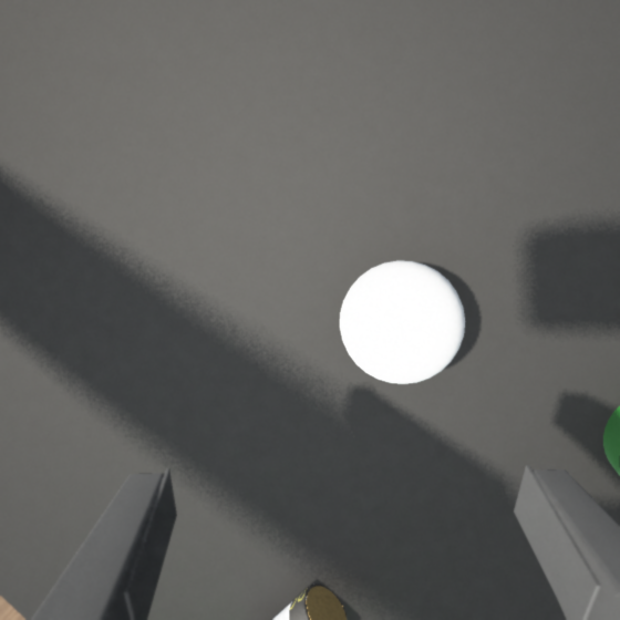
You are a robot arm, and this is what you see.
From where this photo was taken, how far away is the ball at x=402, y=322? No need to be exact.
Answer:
Close to 15 cm.
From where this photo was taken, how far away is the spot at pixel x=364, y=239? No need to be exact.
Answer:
Close to 18 cm.
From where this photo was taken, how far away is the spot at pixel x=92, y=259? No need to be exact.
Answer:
Close to 21 cm.
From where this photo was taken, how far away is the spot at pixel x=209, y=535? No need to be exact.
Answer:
Close to 23 cm.
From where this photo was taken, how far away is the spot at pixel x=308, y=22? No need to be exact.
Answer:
Close to 17 cm.
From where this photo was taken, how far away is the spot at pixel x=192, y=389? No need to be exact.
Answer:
Close to 22 cm.
